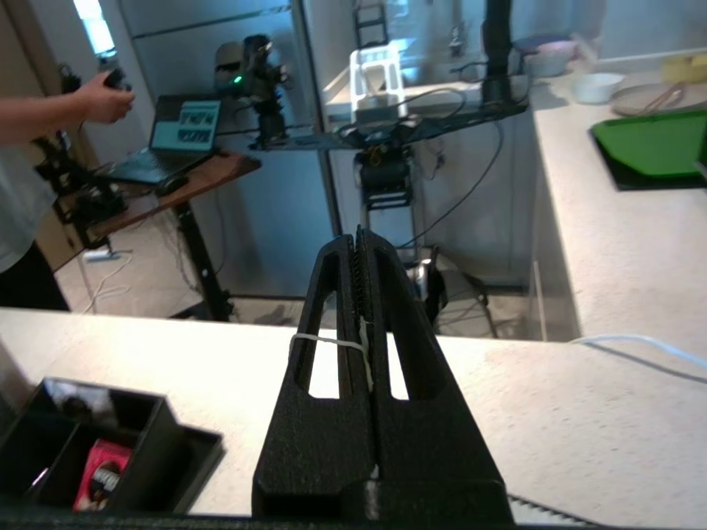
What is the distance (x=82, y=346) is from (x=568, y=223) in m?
0.76

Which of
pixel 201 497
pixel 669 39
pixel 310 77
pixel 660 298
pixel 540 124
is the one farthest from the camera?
pixel 310 77

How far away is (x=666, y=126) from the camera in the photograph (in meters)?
0.92

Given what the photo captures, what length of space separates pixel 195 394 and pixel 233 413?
0.07 meters

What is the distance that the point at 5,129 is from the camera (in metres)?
0.84

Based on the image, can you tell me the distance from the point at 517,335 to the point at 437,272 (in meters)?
0.33

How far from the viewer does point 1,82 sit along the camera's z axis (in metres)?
2.41

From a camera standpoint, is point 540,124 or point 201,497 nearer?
point 201,497

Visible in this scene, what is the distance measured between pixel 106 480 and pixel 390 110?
3.441 ft

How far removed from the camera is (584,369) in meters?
0.51

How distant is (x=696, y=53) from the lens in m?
1.26

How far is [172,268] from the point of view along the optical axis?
241.8cm

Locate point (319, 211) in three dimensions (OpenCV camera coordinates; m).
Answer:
(-0.127, -0.191, 1.711)

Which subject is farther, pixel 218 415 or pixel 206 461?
pixel 218 415

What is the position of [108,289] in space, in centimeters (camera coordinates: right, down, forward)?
(-127.7, 12.9, 237.5)

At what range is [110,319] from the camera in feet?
2.34

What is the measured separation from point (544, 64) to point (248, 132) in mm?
903

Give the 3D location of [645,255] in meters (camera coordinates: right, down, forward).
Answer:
(0.388, -0.013, 0.661)

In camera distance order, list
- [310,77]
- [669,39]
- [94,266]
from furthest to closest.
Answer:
[94,266] > [310,77] > [669,39]

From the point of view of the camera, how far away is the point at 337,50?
1.63m

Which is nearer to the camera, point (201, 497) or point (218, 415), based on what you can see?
point (201, 497)

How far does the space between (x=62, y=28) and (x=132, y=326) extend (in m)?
3.16

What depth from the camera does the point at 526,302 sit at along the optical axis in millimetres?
1661
